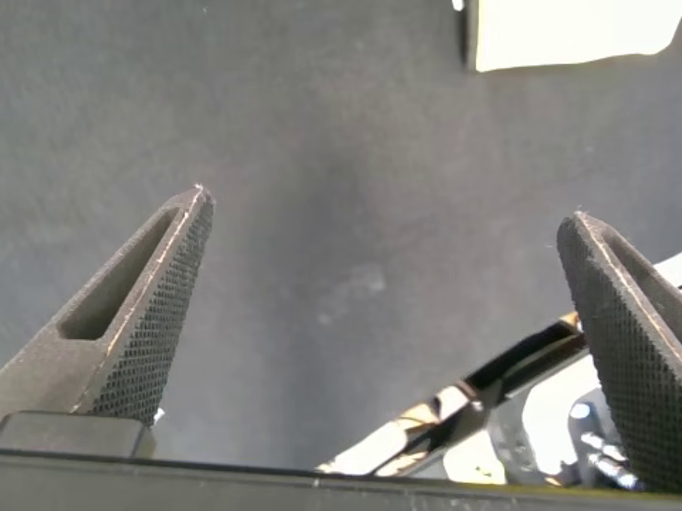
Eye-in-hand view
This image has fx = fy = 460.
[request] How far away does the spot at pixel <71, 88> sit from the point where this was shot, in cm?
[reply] around 26.8 centimetres
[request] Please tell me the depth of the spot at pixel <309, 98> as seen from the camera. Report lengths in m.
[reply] around 0.320 metres
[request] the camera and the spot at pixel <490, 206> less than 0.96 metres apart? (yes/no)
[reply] yes
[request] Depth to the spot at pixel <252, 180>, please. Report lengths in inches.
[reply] around 12.6 inches
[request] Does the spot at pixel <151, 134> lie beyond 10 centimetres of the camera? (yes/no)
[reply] yes
